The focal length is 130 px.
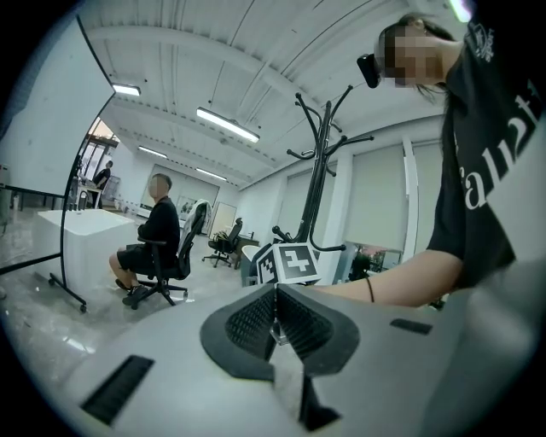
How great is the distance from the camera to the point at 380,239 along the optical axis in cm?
126.7

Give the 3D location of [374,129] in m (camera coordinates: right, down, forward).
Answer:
(1.407, -1.264, 1.313)

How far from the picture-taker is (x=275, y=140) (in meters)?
2.568

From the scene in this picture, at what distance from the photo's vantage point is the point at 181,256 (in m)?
1.063

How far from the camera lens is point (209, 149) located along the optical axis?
136.42 inches

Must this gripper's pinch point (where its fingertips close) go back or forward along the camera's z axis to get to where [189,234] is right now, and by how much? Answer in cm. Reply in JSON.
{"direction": "forward", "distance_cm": 104.1}

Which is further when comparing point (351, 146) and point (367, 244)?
point (351, 146)

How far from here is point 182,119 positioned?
7.057ft

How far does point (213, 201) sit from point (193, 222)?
4.138 metres

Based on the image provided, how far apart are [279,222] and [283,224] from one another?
213 millimetres

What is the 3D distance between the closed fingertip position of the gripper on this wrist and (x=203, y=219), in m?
1.388

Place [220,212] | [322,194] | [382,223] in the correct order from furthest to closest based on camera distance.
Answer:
[220,212]
[322,194]
[382,223]

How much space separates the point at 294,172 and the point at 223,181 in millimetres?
2986

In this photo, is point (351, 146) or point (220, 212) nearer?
point (351, 146)

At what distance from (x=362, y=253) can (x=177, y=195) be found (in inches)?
232.68

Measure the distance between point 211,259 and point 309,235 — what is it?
3.166 metres

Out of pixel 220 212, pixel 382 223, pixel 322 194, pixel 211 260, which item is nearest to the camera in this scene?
pixel 382 223

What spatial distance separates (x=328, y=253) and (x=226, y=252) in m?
2.206

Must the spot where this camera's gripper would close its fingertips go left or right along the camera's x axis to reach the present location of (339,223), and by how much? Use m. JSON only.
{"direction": "right", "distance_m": 0.900}

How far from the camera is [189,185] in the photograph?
4.526 m

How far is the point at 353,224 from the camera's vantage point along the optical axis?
5.317ft

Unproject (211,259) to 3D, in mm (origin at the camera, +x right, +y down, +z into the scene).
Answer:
(-1565, 1006, 2920)

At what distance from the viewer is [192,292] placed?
1.415 m

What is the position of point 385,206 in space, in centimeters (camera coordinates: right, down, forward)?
(137.0, -16.3, 130.7)

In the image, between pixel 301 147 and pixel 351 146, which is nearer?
pixel 351 146

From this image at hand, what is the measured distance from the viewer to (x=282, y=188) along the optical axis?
338.4cm

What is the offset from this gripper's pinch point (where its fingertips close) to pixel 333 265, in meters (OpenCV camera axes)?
(0.805, 0.595, 1.532)
